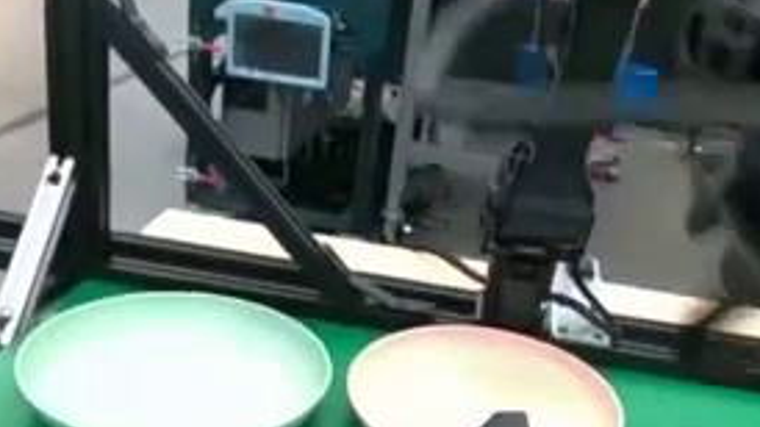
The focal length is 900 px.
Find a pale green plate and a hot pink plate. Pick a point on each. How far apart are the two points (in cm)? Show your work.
Pale green plate: pixel (173, 378), depth ~ 59.6 cm
Hot pink plate: pixel (436, 378), depth ~ 64.9 cm
Offset across the image ~ 17.1 cm
Depth offset = 64.9 - 59.6 = 5.3 cm
Distance = sqrt(offset across the image**2 + depth offset**2) = sqrt(17.1**2 + 5.3**2) = 17.9 cm
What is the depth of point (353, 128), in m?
3.00
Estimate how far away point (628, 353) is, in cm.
73.1
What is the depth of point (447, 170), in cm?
307.5
